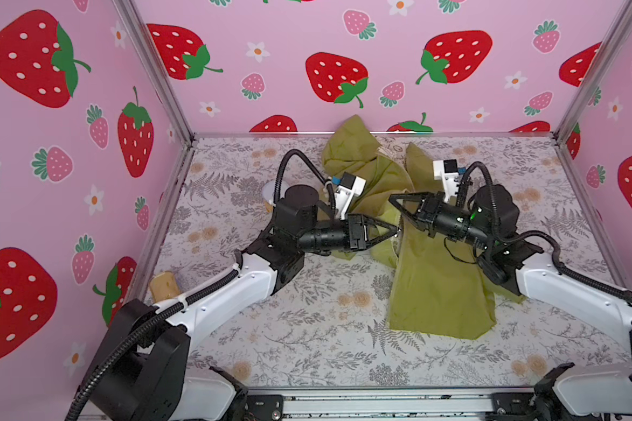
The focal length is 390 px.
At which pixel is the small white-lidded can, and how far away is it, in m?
(268, 194), 1.025 m
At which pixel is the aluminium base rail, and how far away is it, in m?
(516, 415), 0.751 m
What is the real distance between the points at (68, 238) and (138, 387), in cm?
50.1
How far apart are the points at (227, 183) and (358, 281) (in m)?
0.479
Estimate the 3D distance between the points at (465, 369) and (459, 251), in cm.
28.6
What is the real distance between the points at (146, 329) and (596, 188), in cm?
115.1
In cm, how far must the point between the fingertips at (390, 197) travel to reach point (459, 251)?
16.2
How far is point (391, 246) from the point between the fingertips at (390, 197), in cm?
17.6
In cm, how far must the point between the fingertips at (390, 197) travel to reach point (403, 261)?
21.3
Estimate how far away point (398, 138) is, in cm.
125.0
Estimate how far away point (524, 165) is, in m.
1.169
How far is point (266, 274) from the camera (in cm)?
58.5
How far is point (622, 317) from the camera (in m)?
0.469
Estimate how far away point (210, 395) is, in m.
0.595
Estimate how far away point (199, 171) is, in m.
1.153
